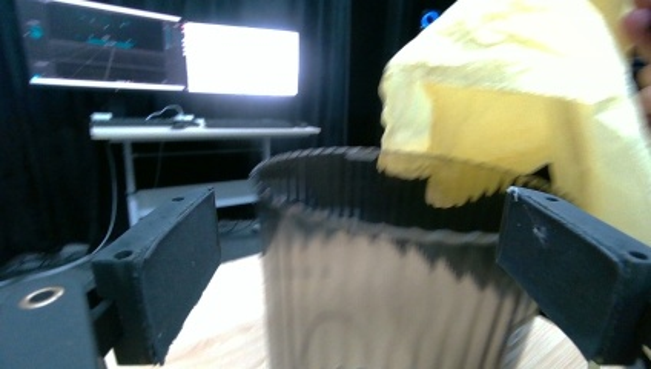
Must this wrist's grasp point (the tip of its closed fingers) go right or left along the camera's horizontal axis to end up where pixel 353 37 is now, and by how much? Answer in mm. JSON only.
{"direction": "right", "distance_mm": 111}

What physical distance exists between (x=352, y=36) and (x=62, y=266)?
1766mm

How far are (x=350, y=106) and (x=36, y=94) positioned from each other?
4.815 feet

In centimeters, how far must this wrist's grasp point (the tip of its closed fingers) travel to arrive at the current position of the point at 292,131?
161.7

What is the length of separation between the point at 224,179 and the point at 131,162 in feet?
1.844

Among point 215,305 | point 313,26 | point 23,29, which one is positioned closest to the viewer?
point 215,305

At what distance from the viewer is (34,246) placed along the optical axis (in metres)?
1.670

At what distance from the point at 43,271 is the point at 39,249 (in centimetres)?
16.6

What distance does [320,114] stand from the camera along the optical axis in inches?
94.19

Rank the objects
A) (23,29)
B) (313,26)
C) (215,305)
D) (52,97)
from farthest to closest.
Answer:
(313,26) > (52,97) > (23,29) > (215,305)

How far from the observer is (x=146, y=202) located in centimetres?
171.2

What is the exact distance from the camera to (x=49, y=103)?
1576mm

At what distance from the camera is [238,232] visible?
2138 mm

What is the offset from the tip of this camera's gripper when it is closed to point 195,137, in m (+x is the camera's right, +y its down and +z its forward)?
(-0.578, -0.215, 1.342)

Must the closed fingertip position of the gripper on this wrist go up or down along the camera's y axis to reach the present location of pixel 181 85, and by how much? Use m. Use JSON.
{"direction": "up", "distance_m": 0.513}

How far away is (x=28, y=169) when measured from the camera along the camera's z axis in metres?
1.584

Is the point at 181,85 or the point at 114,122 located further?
the point at 181,85

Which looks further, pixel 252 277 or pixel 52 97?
pixel 52 97

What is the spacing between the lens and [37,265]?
162.3cm

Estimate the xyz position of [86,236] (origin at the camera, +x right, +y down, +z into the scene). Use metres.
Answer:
(-1.263, 0.268, 1.747)

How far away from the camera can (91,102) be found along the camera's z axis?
1606 mm

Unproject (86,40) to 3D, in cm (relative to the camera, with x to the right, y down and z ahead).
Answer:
(-102.2, -61.9, 141.3)

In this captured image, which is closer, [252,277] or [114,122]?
[252,277]

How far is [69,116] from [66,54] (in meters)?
0.354

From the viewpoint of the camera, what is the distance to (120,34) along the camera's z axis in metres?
1.480

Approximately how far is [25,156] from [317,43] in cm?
174.4

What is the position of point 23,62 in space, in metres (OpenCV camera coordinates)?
(-1.225, -0.500, 1.344)
